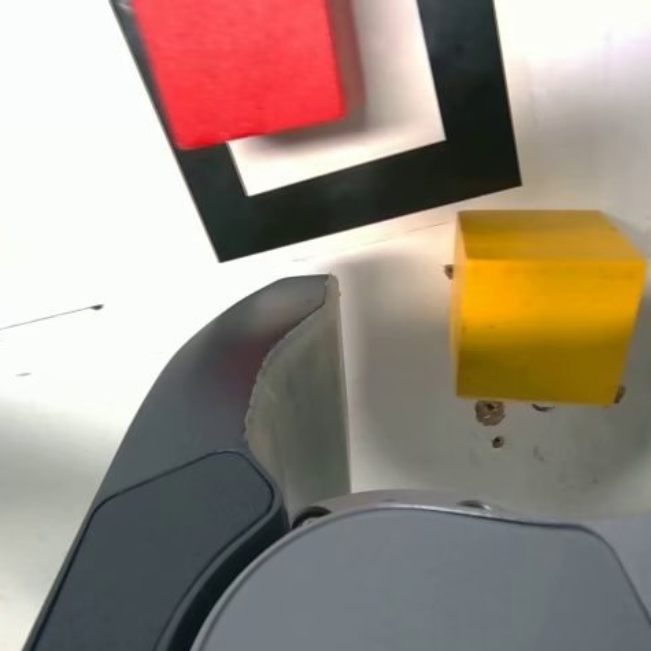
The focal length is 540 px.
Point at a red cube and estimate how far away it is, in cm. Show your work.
Pixel: (248, 67)
Endpoints: (154, 75), (333, 43)
Apparent size = √((333 - 154)² + (75 - 43)²) = 182 px
Real size ≈ 3.9 cm
Depth = focal length · real size / apparent size = 540 · 3.9 / 182 = 11.6 cm
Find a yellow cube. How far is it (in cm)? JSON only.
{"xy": [547, 284], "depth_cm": 12.1}
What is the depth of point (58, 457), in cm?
23.7
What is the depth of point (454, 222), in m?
0.160
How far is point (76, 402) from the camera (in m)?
0.219
